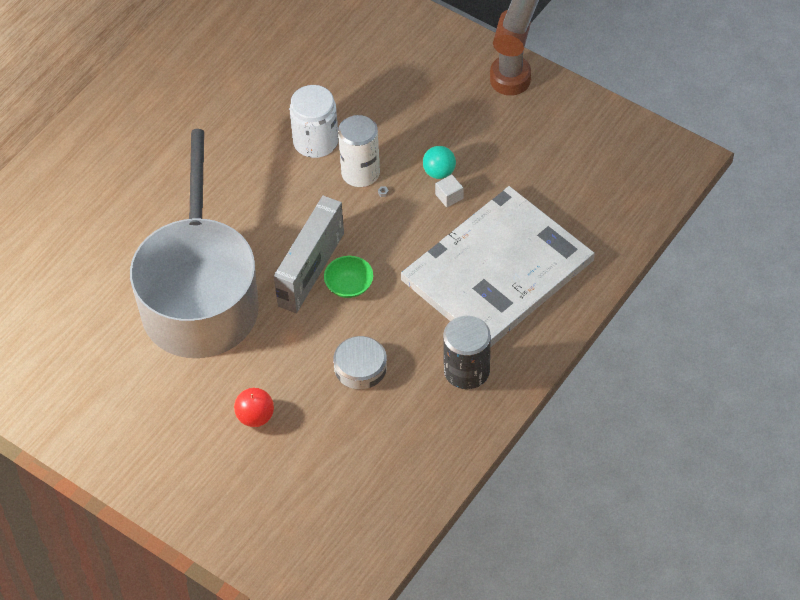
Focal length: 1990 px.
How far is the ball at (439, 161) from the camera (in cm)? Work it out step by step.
Real size ≈ 5.4 cm
Endpoints: (439, 146), (439, 178)
Size in pixels = 178 − 146 = 32 px
Depth = focal length × real size / size in pixels = 1990 × 5.4 / 32 = 335.8 cm
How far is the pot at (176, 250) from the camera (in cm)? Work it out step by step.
Real size ≈ 17.7 cm
Endpoints: (131, 263), (237, 233)
Size in pixels = √((237 − 131)² + (263 − 233)²) = 110 px
Depth = focal length × real size / size in pixels = 1990 × 17.7 / 110 = 320.2 cm
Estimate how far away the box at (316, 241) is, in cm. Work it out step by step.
Real size ≈ 19.9 cm
Endpoints: (278, 306), (340, 202)
Size in pixels = √((340 − 278)² + (306 − 202)²) = 121 px
Depth = focal length × real size / size in pixels = 1990 × 19.9 / 121 = 327.3 cm
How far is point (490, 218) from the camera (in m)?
3.35
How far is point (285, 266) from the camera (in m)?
3.22
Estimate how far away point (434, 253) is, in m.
3.31
